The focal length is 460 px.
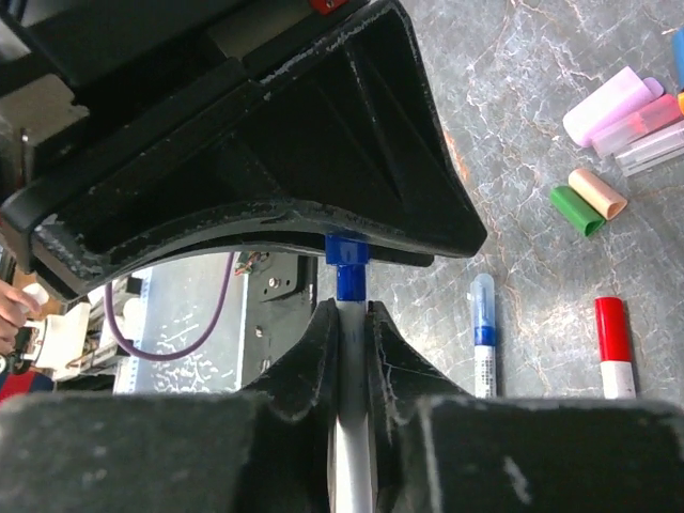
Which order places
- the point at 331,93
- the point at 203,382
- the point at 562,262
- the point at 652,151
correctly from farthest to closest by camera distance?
the point at 203,382, the point at 562,262, the point at 652,151, the point at 331,93

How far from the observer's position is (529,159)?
275mm

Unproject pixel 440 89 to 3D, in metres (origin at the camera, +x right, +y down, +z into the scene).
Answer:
(0.076, -0.128, 0.350)

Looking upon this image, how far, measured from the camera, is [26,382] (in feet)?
3.244

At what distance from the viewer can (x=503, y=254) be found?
0.901 feet

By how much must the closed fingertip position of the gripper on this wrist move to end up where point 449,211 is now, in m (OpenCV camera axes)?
(0.030, -0.032, -0.003)

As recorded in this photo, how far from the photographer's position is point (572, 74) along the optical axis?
265 millimetres

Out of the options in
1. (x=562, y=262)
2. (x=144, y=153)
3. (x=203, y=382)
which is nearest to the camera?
(x=144, y=153)

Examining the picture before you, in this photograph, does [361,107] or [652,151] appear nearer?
[361,107]

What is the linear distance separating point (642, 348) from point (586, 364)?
0.090 feet

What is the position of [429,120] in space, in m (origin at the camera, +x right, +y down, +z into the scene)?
(0.026, -0.041, 0.137)

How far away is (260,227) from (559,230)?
0.199 meters

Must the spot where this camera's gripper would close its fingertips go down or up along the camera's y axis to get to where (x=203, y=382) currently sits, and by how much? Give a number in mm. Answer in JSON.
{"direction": "down", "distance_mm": 130}

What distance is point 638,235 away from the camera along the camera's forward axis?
218mm

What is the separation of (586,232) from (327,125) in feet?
0.566

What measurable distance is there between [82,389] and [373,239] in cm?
104.1

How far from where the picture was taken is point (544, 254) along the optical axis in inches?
10.01

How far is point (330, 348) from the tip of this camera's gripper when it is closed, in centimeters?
4.9

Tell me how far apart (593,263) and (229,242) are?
19.2cm

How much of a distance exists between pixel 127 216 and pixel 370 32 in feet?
0.261

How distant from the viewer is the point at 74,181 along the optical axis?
82 millimetres

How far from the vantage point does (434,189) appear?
14.3 cm

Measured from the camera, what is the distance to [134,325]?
0.800 metres

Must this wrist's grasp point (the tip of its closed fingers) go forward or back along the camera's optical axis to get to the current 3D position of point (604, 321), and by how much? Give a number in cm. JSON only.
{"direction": "forward", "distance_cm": 6.3}

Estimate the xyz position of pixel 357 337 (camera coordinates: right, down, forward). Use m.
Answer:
(0.004, 0.019, 0.111)

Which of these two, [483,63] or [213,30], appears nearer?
[213,30]

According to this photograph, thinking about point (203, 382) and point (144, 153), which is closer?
point (144, 153)
